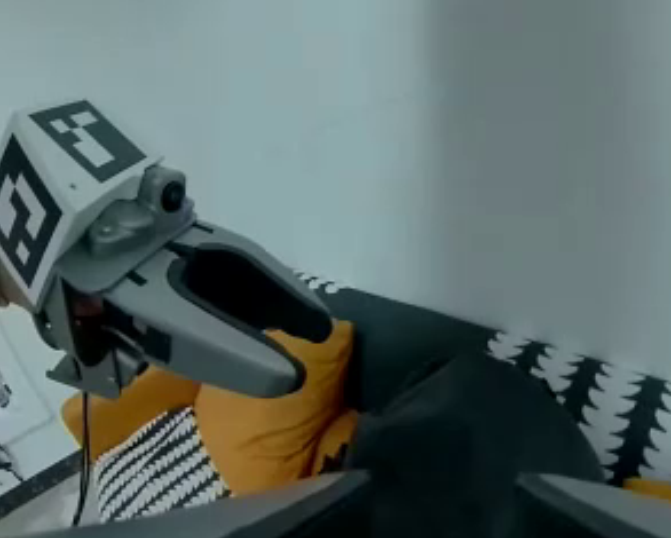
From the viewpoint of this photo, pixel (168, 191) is 20.4 centimeters away.
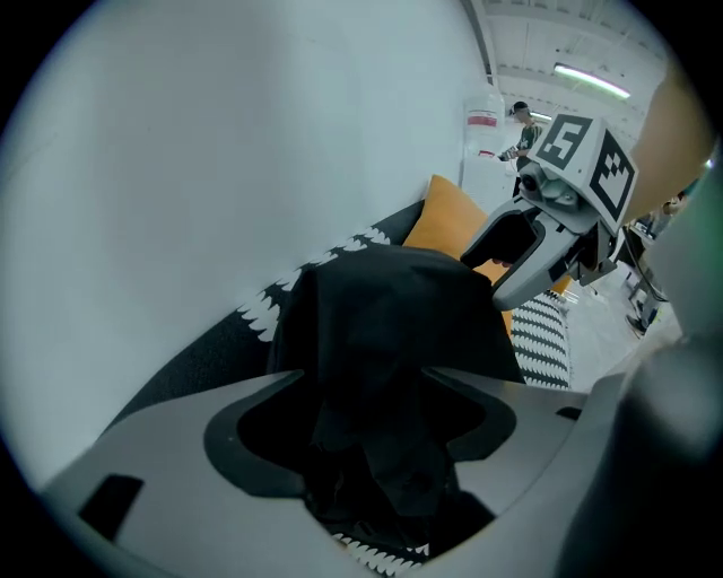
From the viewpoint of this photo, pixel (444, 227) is 32.9 centimeters away.
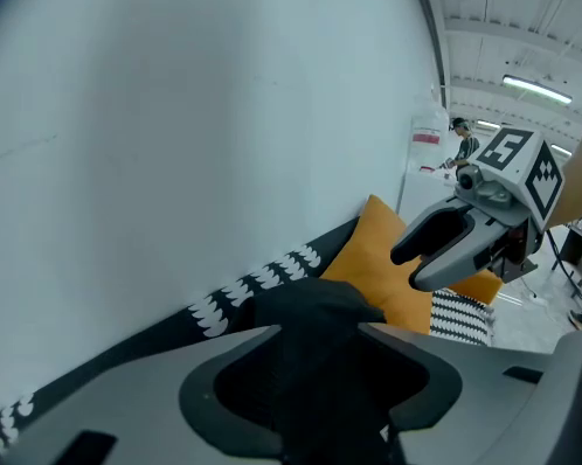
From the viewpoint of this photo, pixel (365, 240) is 43.9 centimeters away.
